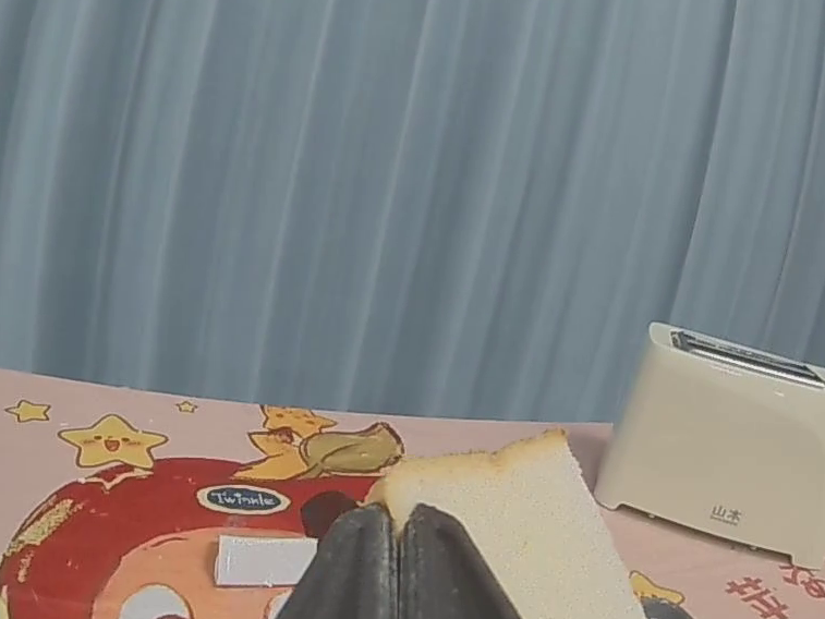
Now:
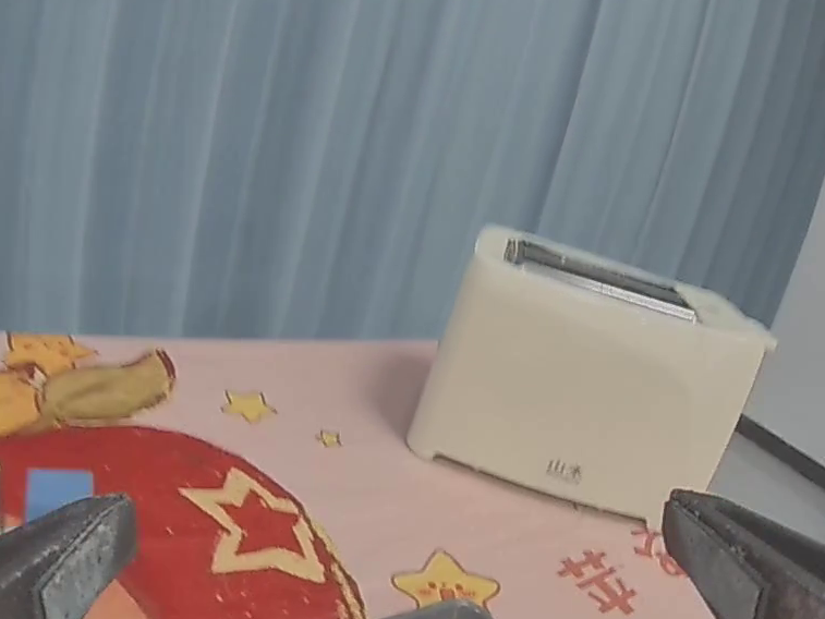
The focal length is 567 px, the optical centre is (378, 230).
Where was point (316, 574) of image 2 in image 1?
hidden
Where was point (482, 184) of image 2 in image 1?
[614, 294]
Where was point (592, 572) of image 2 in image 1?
[752, 591]
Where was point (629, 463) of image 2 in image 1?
[776, 505]
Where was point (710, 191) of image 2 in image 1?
out of view
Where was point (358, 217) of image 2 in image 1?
[504, 319]
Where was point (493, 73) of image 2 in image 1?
[623, 186]
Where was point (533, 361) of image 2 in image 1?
[700, 423]
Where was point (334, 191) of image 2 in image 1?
[484, 295]
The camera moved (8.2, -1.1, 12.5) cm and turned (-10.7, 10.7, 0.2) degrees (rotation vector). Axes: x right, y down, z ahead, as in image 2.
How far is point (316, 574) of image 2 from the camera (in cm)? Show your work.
Same point in image 1: hidden, so can't triangulate
Estimated depth ≈ 27.6 cm
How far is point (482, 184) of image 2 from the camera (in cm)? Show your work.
Same point in image 1: (614, 294)
Lens distortion: too large to triangulate
Estimated depth ≈ 121.0 cm
